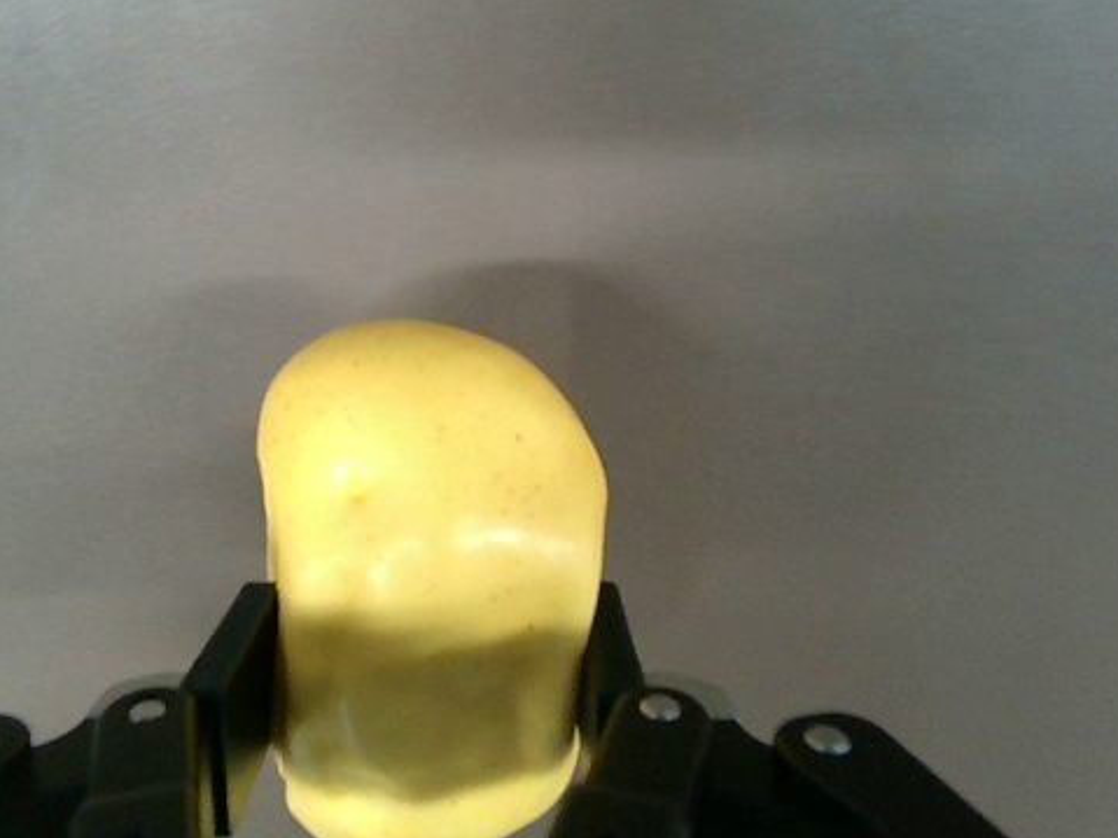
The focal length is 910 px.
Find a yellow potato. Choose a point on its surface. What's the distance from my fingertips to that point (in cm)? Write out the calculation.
Where the fingertips would meet: at (428, 669), depth ≈ 16.4 cm
Yellow potato: at (435, 482), depth ≈ 12.3 cm
Forward = object depth − fingertip depth = 12.3 − 16.4 = -4.1 cm
Right of the fingertips ≈ 0.3 cm
Down from the fingertips ≈ -4.1 cm
Total distance = √(forward² + right² + down²) = √((-4.1)² + 0.3² + (-4.1)²) = 5.8 cm
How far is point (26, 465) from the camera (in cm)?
19.1
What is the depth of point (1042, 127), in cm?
16.9
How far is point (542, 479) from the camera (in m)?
0.129
